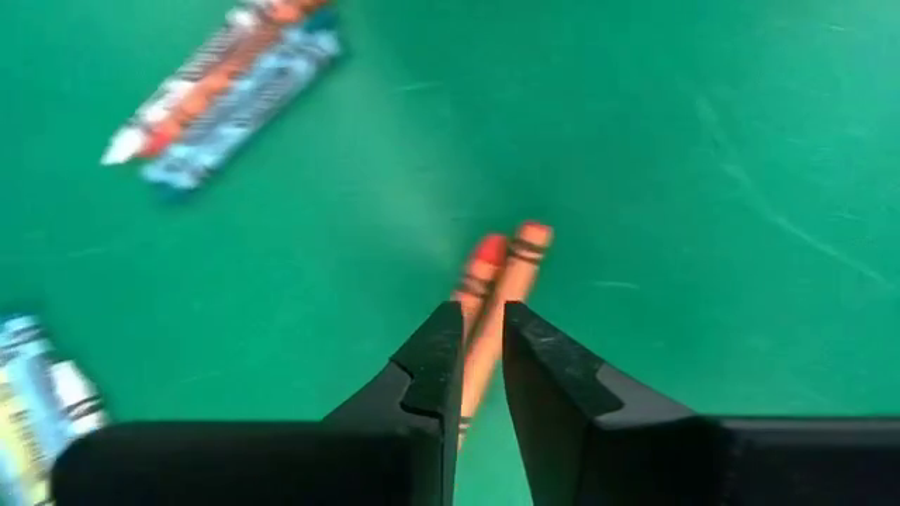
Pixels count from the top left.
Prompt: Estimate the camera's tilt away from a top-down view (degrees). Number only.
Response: 10

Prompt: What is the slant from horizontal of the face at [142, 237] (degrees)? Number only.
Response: 0

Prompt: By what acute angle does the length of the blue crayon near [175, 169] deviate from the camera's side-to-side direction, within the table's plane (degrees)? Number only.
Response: 38

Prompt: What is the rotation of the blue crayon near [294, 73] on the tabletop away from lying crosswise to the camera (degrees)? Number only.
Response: 38

